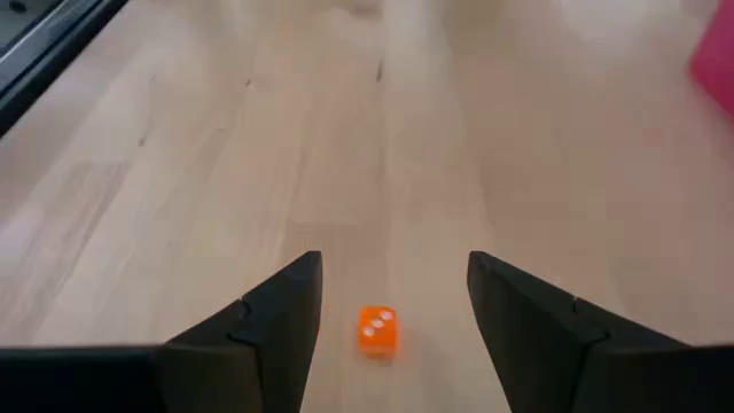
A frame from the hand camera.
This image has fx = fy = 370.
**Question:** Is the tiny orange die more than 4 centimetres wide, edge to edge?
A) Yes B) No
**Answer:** B

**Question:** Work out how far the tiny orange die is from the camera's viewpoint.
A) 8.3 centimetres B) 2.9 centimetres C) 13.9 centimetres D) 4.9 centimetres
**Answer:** C

